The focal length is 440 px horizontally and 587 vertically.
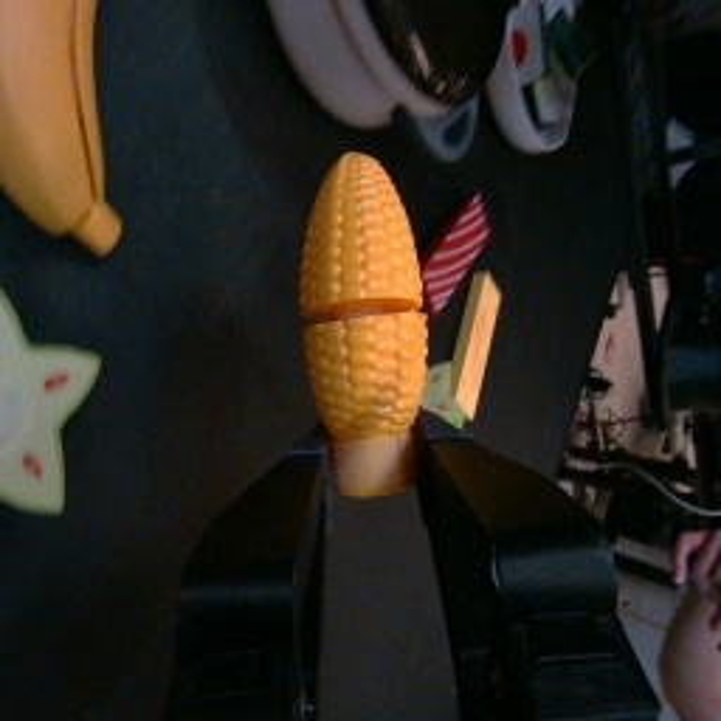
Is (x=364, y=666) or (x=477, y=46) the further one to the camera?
(x=364, y=666)

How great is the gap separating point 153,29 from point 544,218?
1.033 feet

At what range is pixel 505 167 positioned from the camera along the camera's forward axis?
327 mm

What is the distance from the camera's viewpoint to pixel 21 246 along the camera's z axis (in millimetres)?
139

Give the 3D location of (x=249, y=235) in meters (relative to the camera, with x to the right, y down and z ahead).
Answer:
(-0.049, -0.042, 0.192)

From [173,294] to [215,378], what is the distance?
0.103ft

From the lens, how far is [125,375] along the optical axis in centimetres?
16.3

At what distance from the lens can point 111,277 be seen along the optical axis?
0.516 ft

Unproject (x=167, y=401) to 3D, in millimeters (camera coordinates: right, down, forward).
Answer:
(-76, 11, 174)

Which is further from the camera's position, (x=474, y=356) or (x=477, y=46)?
(x=474, y=356)

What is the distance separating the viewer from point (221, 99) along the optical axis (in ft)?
0.590

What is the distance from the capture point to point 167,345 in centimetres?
17.2

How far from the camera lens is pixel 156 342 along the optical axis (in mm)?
169

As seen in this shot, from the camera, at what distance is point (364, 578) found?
254 millimetres

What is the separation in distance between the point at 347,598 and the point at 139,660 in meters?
0.109

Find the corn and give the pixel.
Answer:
(364, 297)

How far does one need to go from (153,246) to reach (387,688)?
23.4cm
